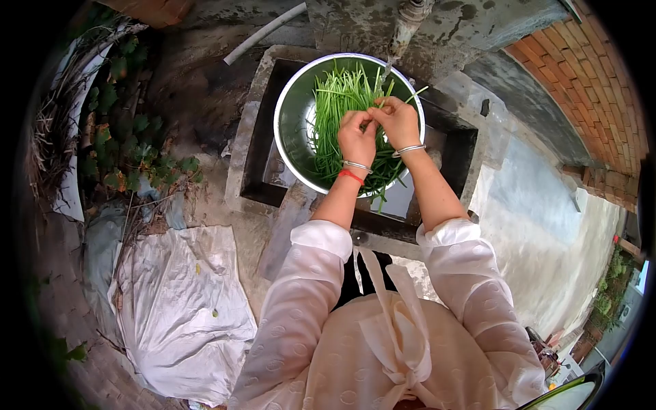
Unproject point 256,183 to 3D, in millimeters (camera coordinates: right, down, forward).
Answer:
(-278, -82, 718)

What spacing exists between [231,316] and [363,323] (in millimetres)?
1468

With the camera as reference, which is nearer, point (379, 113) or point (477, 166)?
point (379, 113)

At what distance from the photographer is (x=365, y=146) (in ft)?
1.18

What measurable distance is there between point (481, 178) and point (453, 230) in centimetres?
100.0

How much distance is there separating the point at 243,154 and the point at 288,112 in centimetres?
21.9

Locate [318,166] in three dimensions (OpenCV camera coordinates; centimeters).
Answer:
(-4.0, -10.1, 53.3)

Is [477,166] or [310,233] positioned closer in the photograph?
[310,233]

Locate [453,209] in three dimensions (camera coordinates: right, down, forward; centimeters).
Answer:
(19.2, 0.5, 30.0)

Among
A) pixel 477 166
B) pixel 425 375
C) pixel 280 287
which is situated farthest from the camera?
pixel 477 166

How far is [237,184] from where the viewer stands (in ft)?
1.97

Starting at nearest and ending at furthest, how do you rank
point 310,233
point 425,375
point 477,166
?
point 425,375
point 310,233
point 477,166

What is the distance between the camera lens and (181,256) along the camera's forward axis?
1.24 meters

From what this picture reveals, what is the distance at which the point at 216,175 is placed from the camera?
1.16 meters

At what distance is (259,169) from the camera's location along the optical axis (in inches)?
28.33

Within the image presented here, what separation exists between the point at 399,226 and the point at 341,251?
47.6 centimetres

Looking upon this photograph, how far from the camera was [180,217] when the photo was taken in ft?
3.89

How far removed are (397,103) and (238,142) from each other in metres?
0.47

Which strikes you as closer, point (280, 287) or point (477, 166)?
point (280, 287)

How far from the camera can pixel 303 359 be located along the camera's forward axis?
0.20 m

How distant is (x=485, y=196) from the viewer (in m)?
1.04

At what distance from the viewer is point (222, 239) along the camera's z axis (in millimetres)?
1253

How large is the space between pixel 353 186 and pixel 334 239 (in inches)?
3.87
